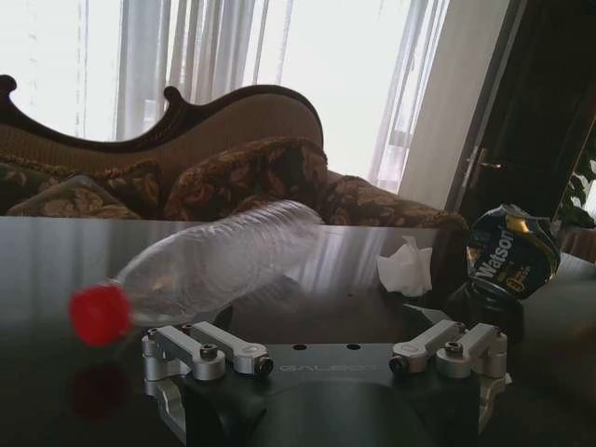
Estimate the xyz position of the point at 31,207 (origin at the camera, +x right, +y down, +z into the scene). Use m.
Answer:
(-0.801, -0.058, 1.087)

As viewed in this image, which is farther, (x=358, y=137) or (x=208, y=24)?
(x=358, y=137)

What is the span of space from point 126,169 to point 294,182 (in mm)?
657

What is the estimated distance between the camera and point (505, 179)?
213.6cm

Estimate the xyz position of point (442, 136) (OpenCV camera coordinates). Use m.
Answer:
(0.871, -0.550, 2.224)

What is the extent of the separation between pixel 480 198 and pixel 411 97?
46.85 inches

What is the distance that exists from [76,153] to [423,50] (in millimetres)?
2566

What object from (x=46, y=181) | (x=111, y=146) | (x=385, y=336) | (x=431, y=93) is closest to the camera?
(x=385, y=336)

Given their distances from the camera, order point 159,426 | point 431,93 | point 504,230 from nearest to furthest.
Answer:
point 159,426
point 504,230
point 431,93

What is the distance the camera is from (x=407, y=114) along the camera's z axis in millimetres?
2962

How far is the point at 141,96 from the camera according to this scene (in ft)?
6.413

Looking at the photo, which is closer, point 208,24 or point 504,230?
point 504,230

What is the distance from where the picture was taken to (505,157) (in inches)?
81.86

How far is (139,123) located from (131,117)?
4.6 centimetres

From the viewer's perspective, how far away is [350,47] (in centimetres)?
249.5

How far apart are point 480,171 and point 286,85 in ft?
4.218

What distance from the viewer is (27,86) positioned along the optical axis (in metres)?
1.703

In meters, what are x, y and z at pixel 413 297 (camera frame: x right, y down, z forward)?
(0.115, 0.071, 0.368)

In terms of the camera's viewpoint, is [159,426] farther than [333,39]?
No

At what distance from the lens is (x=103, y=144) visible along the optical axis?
1419mm

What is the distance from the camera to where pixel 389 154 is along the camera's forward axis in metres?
3.001

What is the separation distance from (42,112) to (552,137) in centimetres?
276.6

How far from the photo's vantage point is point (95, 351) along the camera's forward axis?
8.69 inches
